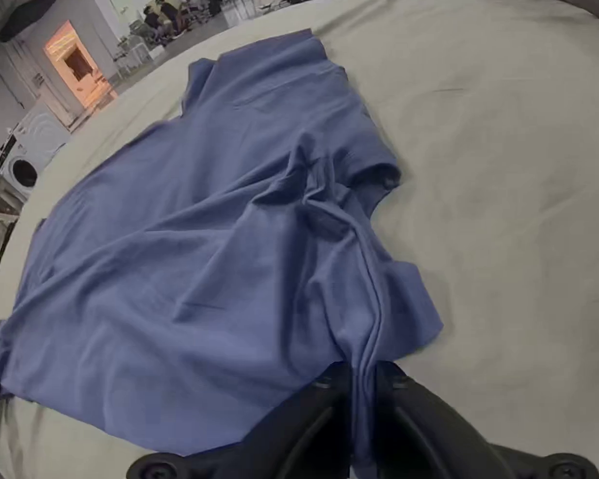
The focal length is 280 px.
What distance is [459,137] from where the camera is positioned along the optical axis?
158 millimetres

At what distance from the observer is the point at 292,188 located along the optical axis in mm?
161

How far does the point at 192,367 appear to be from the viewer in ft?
0.444

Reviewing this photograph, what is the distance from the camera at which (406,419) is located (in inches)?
2.17

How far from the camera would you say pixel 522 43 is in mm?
208

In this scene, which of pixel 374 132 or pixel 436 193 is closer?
pixel 436 193

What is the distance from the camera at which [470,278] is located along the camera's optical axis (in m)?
0.111

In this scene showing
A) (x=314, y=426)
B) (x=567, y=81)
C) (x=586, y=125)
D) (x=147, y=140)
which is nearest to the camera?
(x=314, y=426)

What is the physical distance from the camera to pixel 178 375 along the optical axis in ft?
0.450

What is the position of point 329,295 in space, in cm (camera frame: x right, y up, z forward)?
(1.3, -2.6, 12.5)

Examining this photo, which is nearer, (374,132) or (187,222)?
(374,132)

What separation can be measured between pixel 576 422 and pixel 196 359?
18.9 centimetres

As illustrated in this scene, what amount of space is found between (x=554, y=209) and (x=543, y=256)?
35mm

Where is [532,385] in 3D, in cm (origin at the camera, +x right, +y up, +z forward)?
(9.5, -6.3, 7.6)

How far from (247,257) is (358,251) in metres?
0.062

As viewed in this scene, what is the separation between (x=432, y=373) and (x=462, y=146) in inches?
5.61

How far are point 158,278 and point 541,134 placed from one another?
29.1cm

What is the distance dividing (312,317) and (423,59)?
0.273 metres

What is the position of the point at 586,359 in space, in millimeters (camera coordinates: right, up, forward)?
(125, -55, 67)

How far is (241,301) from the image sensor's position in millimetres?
145

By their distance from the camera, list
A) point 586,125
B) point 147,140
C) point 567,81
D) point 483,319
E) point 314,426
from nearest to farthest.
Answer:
point 314,426 → point 483,319 → point 586,125 → point 567,81 → point 147,140

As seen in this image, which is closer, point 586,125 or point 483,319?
point 483,319

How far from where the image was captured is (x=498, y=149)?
14.2 cm
